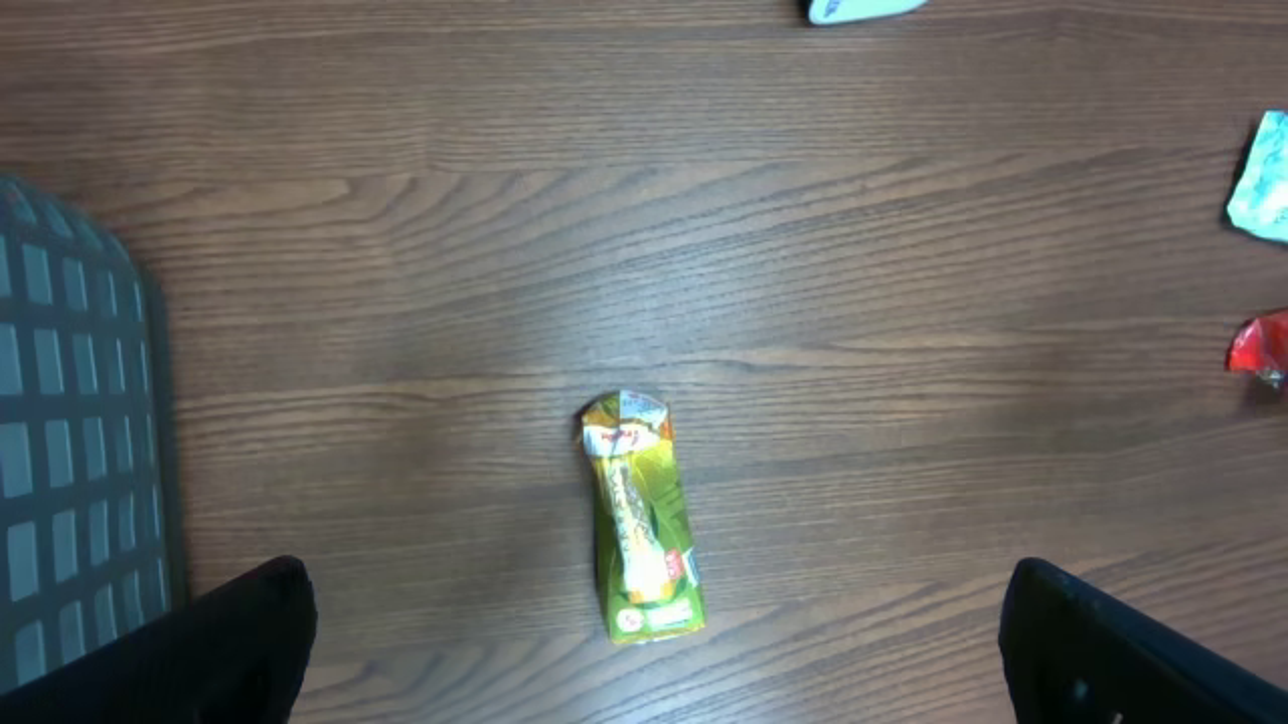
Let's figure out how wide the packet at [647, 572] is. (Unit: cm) Roughly 5.0 cm.
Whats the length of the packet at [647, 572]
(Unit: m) 0.140 m, roughly.
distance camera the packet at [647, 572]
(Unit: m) About 0.356 m.
